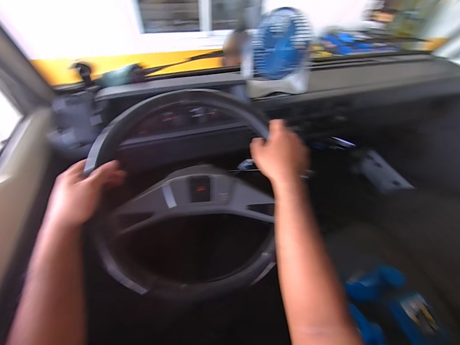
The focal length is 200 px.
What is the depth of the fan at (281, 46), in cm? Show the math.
Edge pixels: (277, 8), (276, 93)
Actual span: about 25.0 cm
Span in the image = sqrt((277 - 276)^2 + (93 - 8)^2) = 85 px
Depth = focal length * actual span / span in the image = 200 * 25.0 / 85 = 58.8 cm
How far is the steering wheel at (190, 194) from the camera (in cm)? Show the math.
Edge pixels: (179, 90), (179, 299)
Actual span: about 42.1 cm
Span in the image = 299 - 90 = 209 px
Depth = focal length * actual span / span in the image = 200 * 42.1 / 209 = 40.3 cm
